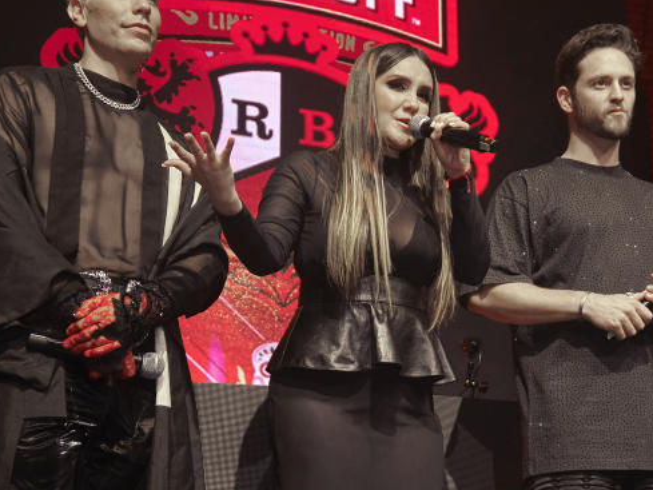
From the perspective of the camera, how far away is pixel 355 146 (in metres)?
2.35

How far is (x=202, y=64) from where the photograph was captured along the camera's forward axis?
4297mm

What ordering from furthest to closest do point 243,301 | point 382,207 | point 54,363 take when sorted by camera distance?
point 243,301, point 382,207, point 54,363

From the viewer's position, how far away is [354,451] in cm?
216

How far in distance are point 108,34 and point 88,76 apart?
0.09 m

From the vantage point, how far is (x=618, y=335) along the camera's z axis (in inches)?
90.5

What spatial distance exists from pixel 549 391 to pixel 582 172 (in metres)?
0.51

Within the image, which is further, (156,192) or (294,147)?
(294,147)

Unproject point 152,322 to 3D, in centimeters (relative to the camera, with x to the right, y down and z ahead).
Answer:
(-29, 13, 193)

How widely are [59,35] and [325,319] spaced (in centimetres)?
223

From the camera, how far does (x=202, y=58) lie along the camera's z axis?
4303 mm

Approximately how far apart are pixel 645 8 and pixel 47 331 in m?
6.44

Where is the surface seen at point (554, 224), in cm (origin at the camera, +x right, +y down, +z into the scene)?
(49, -4, 247)

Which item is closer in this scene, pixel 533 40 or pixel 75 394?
pixel 75 394

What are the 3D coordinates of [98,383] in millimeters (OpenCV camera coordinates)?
(-385, 236, 1928)

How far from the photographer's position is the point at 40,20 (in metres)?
4.03

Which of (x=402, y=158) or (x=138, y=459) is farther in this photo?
(x=402, y=158)

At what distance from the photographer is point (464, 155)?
2.22 metres

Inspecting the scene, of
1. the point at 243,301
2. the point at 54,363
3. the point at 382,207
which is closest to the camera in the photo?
the point at 54,363

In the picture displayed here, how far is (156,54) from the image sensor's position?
4252 millimetres

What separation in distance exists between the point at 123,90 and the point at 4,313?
0.54m

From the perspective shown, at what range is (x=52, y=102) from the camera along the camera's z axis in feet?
6.85

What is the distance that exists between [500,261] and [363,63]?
51cm
